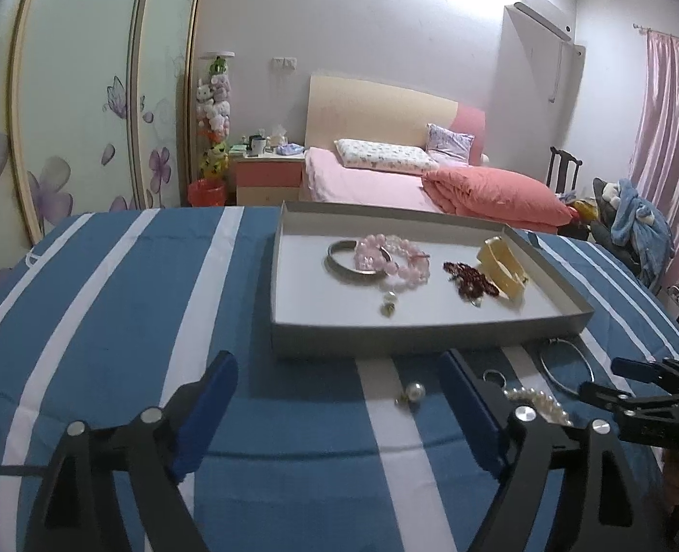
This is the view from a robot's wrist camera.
[INFO] the pearl earring @ (389, 301) depth from viewpoint: 10.3 in
[INFO] the nightstand @ (268, 176) depth from viewpoint: 71.5 in
[INFO] the pink bed @ (389, 180) depth from viewpoint: 63.8 in
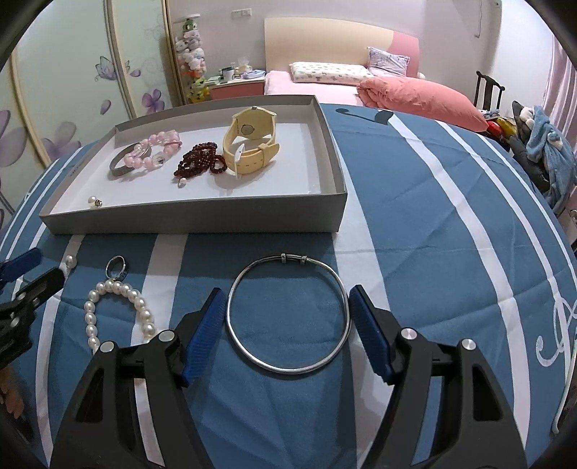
[INFO] point (351, 360) depth from viewpoint: 3.9 in
[INFO] the pink quilt @ (422, 97) depth from viewpoint: 31.1 in
[INFO] point (436, 156) depth from viewpoint: 8.9 in
